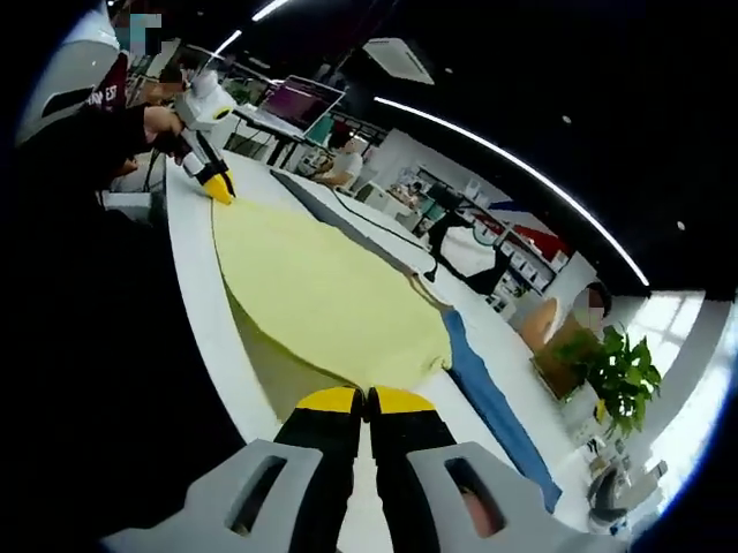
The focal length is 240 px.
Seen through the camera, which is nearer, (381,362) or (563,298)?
(381,362)

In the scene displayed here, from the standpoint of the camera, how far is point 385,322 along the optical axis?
309mm

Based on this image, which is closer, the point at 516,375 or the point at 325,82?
the point at 516,375

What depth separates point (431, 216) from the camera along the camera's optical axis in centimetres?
395.1

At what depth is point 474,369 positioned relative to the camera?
35.1cm

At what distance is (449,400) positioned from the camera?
0.252 meters

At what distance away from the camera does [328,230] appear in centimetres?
45.5

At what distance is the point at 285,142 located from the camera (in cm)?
85.0

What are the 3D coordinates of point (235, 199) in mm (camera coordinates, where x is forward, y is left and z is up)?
(331, 205, 120)

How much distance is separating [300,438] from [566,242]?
18.709ft

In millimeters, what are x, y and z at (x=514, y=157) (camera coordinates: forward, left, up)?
(2983, -2341, 1873)

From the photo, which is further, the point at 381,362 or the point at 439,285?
the point at 439,285

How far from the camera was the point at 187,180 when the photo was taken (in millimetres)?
279

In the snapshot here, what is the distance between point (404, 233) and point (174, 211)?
3.316ft

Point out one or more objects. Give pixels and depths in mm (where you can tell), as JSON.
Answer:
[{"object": "blue strip", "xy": [490, 398], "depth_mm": 304}, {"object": "garment", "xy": [317, 305], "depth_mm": 251}, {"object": "desk", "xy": [208, 305], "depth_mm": 159}, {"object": "grey strip", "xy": [334, 213]}]

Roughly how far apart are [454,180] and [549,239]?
8.512ft

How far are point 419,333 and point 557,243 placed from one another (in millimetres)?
5377

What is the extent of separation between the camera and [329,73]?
0.757m
